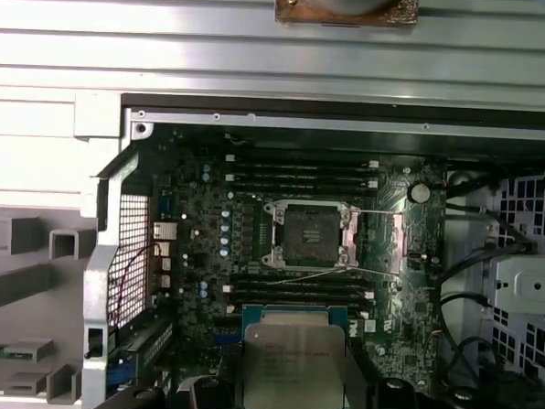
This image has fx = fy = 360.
- farther object (the cpu located at x=293, y=366 | the point at x=144, y=180): the point at x=144, y=180
- the point at x=486, y=334 depth (from camera): 39.6 cm
- the point at x=309, y=300 camera depth: 38.5 cm
- the point at x=486, y=334 / the cpu located at x=293, y=366 distance: 34.6 cm
